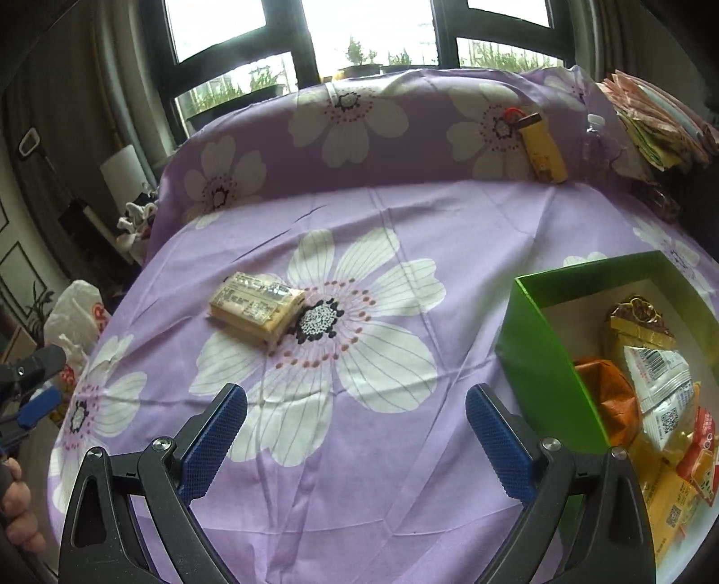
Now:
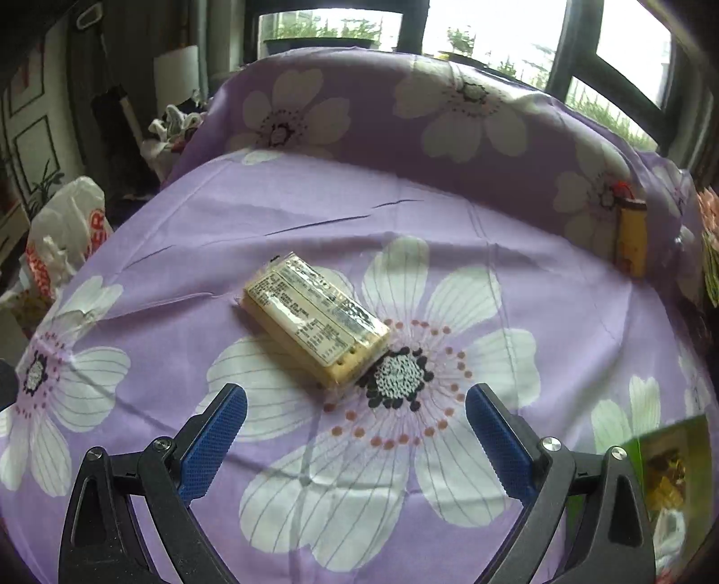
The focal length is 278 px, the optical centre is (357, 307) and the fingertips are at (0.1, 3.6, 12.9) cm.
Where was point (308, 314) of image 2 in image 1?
[248, 300]
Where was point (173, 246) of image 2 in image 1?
[160, 298]
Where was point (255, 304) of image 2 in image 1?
[216, 308]
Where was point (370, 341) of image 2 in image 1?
[288, 301]
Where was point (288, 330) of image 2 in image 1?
[236, 313]
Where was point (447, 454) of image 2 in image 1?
[362, 359]
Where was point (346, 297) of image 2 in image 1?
[272, 283]
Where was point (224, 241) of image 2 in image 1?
[193, 282]
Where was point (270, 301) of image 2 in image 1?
[225, 302]
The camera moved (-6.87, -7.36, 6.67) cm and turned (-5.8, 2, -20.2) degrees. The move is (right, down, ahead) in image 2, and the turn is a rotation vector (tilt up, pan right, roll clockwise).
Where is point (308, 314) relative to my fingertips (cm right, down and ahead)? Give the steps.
In image 1: (248, 300)
Lens distortion: small
With the camera's turn undone = (248, 300) rotated by (5.8, -2, 20.2) degrees = (250, 232)
Disparity in y = 232 - 314 = -82 px
Pixels from centre = 232 - 307 = -75 px
Depth = (focal length * move down - pixels from centre * move ahead) / disparity = (278 * (-7.36) - (-75) * 6.67) / (-82) = (-2046.08 - (-500.25)) / (-82) = -1545.83 / (-82) = 18.9 cm
Right of the camera = (x - centre x) * depth / focal length = (308 - 357) * 18.9 / 278 = -3.3 cm
Down from the camera = (y - centre y) * depth / focal length = (314 - 307) * 18.9 / 278 = 0.5 cm
Offset = (right, down, depth) - fingertips = (-3.3, 0.5, 18.9) - (0.1, 3.6, 12.9) = (-3.4, -3.1, 6.0) cm
Between the fingers? no
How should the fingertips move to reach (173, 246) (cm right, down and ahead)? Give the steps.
In image 1: (160, 298)
Lens distortion: too large to triangulate
Estimated depth ~ 21.7 cm
Right of the camera ~ -17.5 cm
Down from the camera ~ -5.9 cm
Offset = (right, down, depth) - fingertips = (-17.5, -5.9, 21.7) - (0.1, 3.6, 12.9) = (-17.6, -9.5, 8.8) cm
Between the fingers? no
